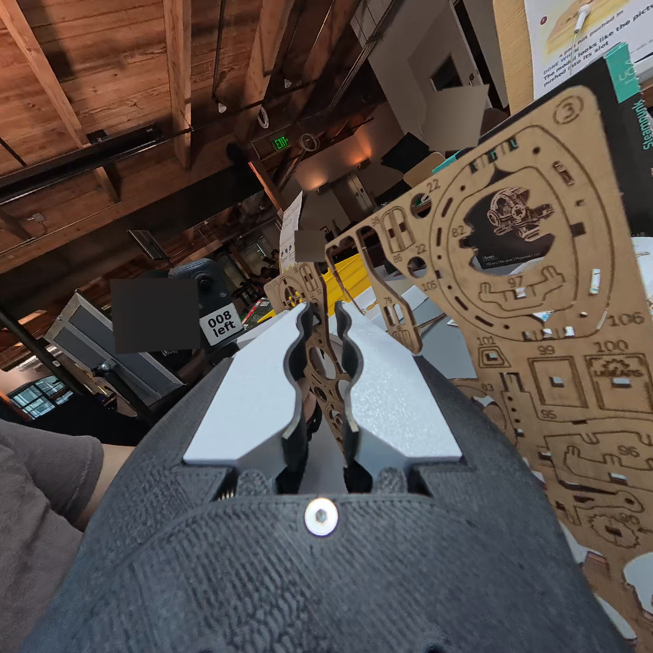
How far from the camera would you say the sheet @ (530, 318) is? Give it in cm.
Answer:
7.5 cm
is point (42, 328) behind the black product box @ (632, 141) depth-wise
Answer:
yes
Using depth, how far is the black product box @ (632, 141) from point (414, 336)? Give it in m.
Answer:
0.314 m
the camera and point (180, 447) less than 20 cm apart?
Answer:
yes
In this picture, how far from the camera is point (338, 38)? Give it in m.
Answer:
4.020 m
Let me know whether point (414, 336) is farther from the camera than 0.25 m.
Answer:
no
